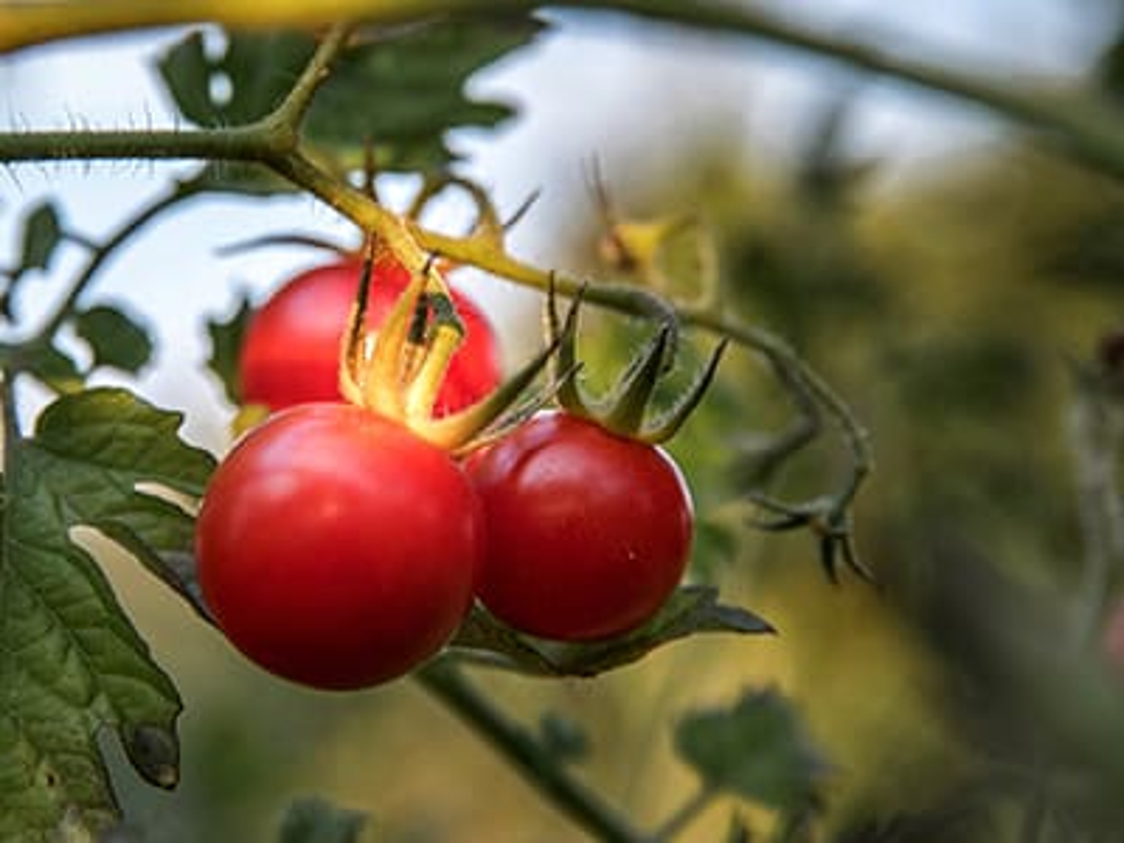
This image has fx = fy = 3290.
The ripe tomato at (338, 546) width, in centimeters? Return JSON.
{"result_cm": 2.8}
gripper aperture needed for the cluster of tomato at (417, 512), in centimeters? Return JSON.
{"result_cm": 4.9}
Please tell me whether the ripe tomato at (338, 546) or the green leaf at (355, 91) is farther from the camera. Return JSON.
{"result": "green leaf"}
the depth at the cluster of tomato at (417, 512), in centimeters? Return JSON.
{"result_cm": 33.0}
